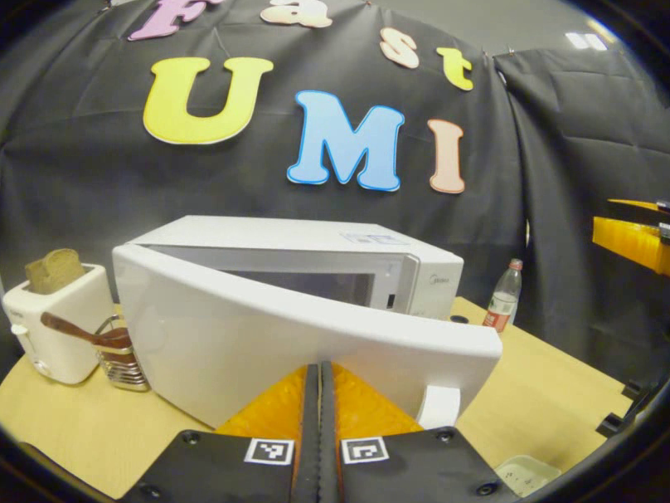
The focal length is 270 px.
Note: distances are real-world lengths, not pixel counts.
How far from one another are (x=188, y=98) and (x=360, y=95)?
50.4 centimetres

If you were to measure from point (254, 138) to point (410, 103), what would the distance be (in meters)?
0.544

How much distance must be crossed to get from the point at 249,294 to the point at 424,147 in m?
0.854

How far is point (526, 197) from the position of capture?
2.841 feet

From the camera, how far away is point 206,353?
177 mm

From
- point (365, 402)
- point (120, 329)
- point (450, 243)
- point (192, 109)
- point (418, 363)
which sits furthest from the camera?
point (450, 243)

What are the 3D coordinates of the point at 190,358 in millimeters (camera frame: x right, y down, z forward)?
(-124, 107, 187)

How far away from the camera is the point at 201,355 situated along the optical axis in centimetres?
18.0

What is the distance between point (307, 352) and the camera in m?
0.148

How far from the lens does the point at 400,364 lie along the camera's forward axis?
0.133m

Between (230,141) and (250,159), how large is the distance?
0.253 ft

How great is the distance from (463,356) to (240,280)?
5.98 inches

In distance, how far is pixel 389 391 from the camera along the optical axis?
13.9 cm

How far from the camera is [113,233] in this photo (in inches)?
19.70

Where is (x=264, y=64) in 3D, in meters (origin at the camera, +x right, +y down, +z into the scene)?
(-0.191, -0.602, 0.552)

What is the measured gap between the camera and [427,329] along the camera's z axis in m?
0.138

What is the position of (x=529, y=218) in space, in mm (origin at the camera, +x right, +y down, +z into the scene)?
(796, -148, 861)

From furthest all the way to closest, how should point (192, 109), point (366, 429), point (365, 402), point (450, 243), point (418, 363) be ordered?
point (450, 243) > point (192, 109) > point (418, 363) > point (365, 402) > point (366, 429)

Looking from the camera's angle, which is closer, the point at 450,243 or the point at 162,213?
the point at 162,213

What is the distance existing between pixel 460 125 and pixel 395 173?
1.321ft

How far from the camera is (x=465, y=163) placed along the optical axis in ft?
2.872

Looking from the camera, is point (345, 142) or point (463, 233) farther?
point (463, 233)

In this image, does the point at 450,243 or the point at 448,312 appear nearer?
the point at 448,312
